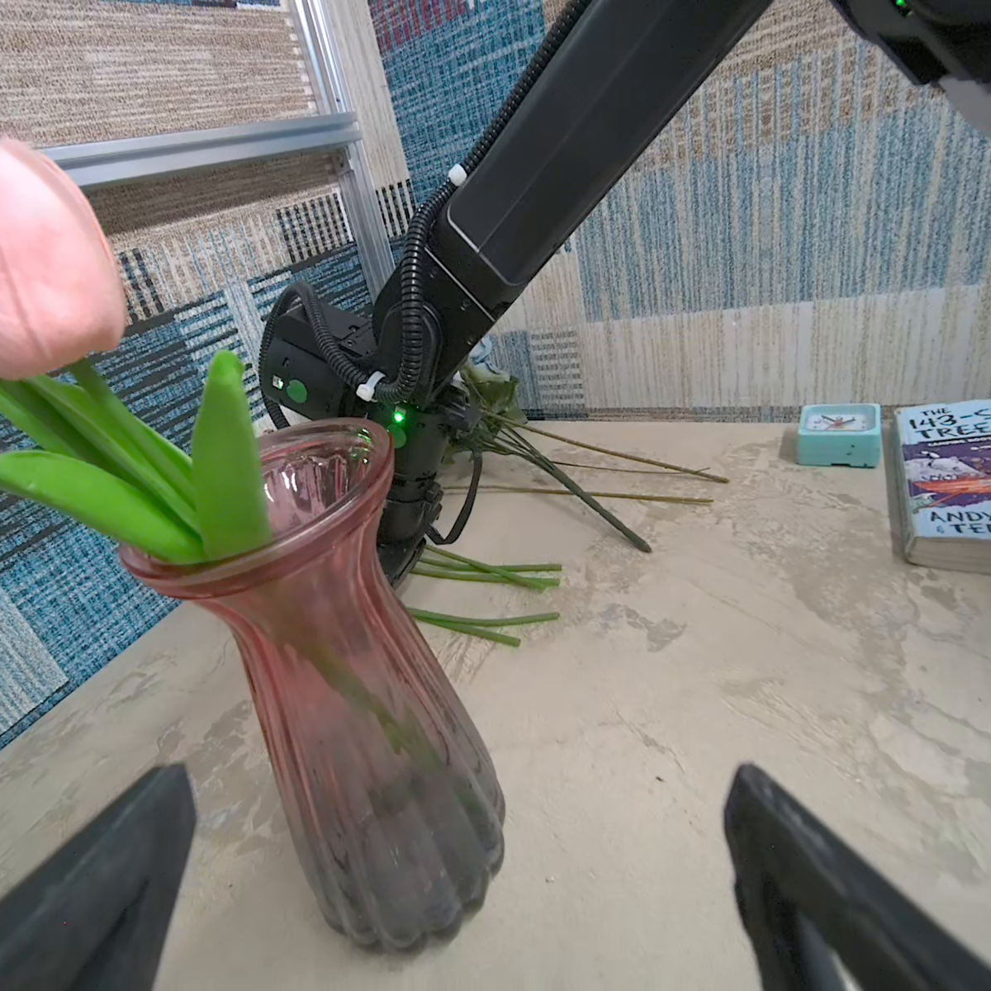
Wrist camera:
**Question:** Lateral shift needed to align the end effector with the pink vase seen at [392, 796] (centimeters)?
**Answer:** Left 2.2 cm.

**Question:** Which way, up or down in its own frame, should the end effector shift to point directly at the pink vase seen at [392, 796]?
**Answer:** Down.

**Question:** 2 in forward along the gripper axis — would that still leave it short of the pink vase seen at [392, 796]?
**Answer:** Yes.

